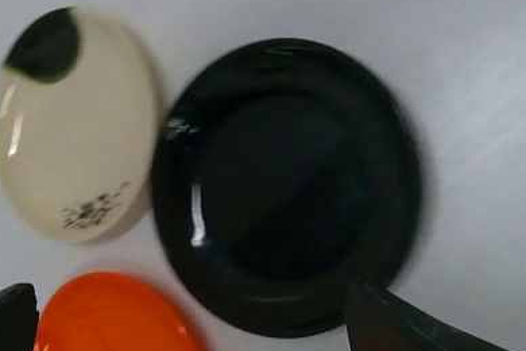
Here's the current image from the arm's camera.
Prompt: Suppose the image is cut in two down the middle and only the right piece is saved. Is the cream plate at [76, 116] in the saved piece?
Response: no

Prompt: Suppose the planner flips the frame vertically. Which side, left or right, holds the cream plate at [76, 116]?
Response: left

